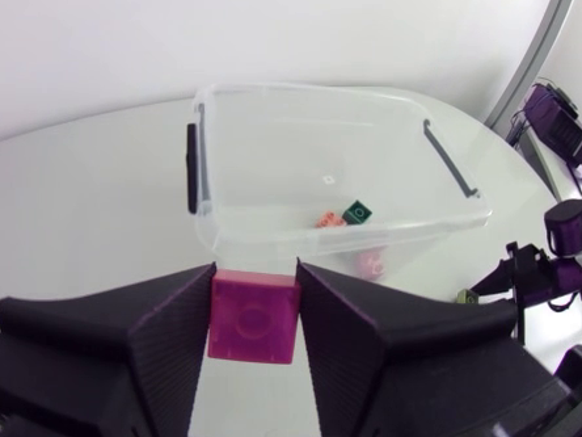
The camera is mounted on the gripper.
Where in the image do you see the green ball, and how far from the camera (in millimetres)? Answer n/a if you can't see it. n/a
